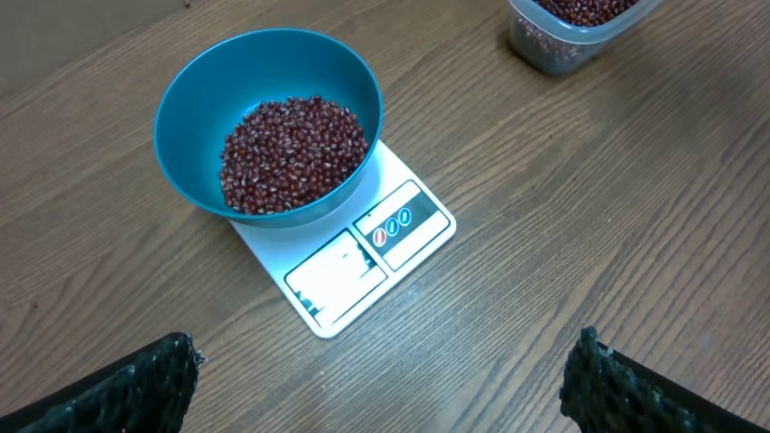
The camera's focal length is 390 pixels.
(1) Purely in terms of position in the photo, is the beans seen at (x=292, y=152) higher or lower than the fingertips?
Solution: The beans seen at (x=292, y=152) is higher in the photo.
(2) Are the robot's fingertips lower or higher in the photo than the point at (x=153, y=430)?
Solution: The robot's fingertips are higher in the photo.
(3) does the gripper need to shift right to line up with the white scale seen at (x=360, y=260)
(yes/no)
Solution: No.
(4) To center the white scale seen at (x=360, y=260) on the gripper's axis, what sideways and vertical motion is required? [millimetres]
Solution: Go 22mm to the left and 104mm down.
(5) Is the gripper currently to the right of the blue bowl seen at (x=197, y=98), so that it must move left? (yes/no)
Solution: Yes.
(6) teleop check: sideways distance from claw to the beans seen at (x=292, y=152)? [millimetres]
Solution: 77mm to the left, approximately.
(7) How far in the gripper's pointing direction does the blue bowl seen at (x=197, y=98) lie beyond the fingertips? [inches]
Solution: About 10.0in.
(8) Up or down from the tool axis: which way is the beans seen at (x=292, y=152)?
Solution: Shift down.
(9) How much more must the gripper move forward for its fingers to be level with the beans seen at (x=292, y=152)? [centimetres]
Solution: That'd be 24.2cm.
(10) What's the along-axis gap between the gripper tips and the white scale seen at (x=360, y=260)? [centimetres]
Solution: It's 20.7cm.
